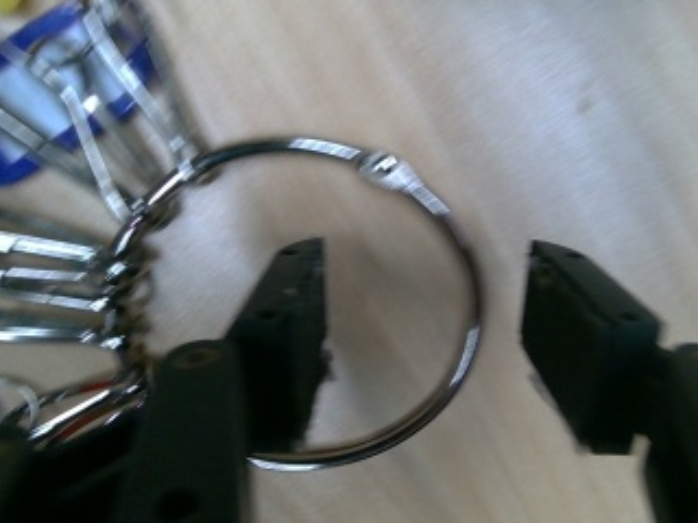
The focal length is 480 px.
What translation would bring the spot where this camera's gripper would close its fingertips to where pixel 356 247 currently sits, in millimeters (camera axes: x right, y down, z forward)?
(-16, -10, 9)

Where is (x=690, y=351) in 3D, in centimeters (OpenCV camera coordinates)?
(5.0, 1.3, 6.6)

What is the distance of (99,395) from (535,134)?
12.6cm

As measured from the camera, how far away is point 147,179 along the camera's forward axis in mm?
112

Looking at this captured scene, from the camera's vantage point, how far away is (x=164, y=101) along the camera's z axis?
107 mm

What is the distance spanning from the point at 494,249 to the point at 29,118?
0.110 metres

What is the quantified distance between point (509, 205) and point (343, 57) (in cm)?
5.4

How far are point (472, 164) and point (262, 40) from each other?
0.181ft

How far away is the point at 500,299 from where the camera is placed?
12.5 centimetres

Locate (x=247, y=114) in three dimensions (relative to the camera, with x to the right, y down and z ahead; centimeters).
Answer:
(-2.3, -3.3, 10.9)

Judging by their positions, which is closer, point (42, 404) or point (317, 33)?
point (317, 33)

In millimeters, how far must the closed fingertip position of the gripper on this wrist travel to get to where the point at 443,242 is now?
16

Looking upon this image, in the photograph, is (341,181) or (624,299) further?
(341,181)

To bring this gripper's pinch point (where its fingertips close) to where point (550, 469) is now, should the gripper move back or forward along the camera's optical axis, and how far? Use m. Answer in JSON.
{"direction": "forward", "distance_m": 0.030}

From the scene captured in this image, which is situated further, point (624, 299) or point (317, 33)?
point (317, 33)

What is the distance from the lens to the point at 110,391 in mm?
123

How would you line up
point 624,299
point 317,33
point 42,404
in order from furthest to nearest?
point 42,404 → point 317,33 → point 624,299

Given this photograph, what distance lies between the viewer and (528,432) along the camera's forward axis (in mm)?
137

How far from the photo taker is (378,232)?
11.9cm

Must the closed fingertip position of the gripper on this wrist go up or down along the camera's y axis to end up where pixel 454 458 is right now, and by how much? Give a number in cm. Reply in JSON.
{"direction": "down", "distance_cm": 5.3}

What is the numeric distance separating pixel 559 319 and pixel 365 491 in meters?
0.091

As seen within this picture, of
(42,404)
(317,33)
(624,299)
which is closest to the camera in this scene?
(624,299)

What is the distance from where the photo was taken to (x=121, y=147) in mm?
110

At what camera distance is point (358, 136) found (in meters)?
0.111

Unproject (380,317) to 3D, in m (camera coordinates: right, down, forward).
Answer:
(0.009, 0.015, 0.126)

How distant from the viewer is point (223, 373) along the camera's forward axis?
65 mm

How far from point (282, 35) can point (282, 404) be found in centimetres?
7.7
